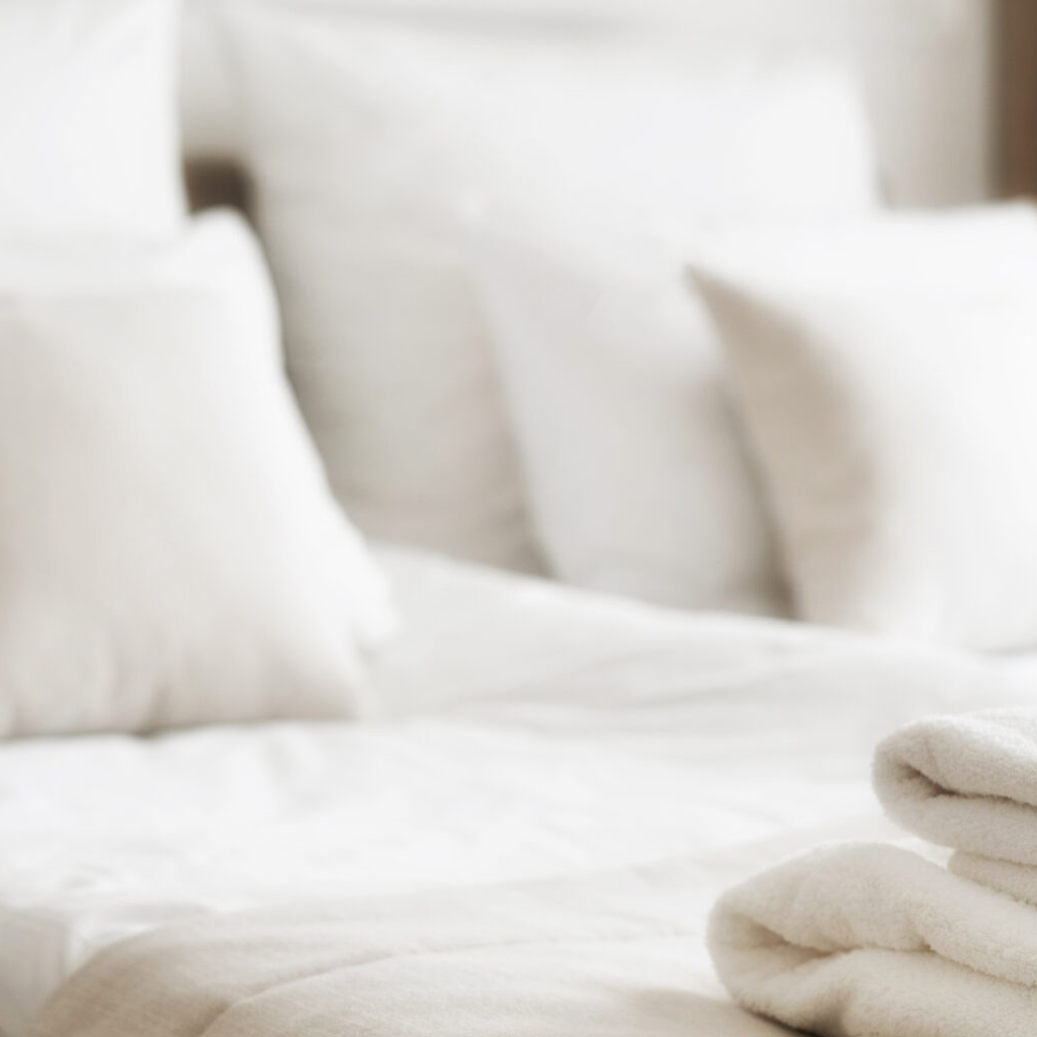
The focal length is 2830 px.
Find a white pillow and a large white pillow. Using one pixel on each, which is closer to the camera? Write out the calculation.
White pillow: at (69, 506), depth: about 207.1 cm
Large white pillow: at (458, 170), depth: about 263.9 cm
Compare the depths: 207.1 < 263.9
Closer: white pillow
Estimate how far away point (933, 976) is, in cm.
145.1
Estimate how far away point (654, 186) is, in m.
2.734
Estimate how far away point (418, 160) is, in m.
2.638
